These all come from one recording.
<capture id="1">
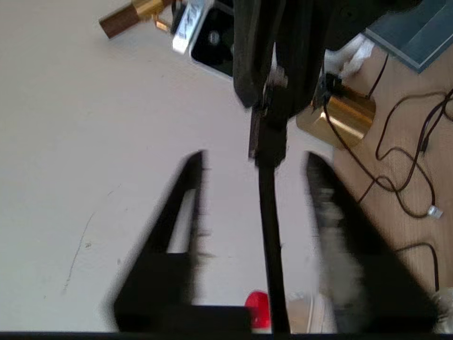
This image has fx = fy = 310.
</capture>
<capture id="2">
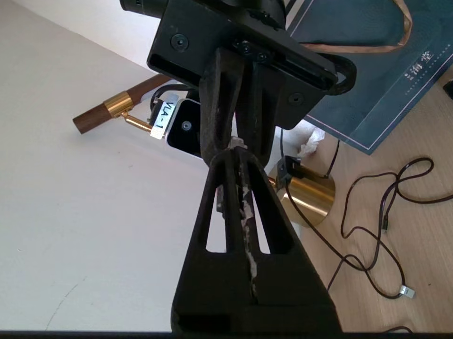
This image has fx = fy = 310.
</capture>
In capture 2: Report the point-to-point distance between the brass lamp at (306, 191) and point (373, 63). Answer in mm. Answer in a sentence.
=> From the brass lamp at (306, 191) to point (373, 63) it is 253 millimetres.
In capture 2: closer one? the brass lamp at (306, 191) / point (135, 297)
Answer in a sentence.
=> Of the brass lamp at (306, 191) and point (135, 297), the lower depth value goes to point (135, 297).
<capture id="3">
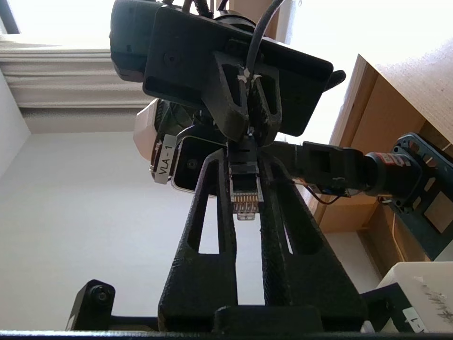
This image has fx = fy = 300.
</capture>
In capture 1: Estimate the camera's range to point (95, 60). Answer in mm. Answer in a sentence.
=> Seen from the camera, point (95, 60) lies at a depth of 553 millimetres.
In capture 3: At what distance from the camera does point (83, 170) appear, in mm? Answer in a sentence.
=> The distance between the camera and point (83, 170) comes out to 2276 millimetres.
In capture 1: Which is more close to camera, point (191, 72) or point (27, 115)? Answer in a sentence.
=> Comparing point (191, 72) and point (27, 115), the smaller distance from the camera belongs to point (27, 115).
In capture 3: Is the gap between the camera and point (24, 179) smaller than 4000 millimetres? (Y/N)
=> Y
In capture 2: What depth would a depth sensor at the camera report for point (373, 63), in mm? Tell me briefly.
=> From the lens, point (373, 63) is about 482 millimetres away.
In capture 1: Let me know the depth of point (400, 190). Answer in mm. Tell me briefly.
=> The depth of point (400, 190) is 452 millimetres.
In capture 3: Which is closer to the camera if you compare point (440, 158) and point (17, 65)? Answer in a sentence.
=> Checking point (440, 158) against point (17, 65), the one with less depth is point (440, 158).
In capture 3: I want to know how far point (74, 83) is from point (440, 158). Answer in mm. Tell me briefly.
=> The 3D distance between point (74, 83) and point (440, 158) comes to 2595 millimetres.
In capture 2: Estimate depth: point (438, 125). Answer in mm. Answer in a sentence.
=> Relative to the camera, point (438, 125) sits at a depth of 469 millimetres.
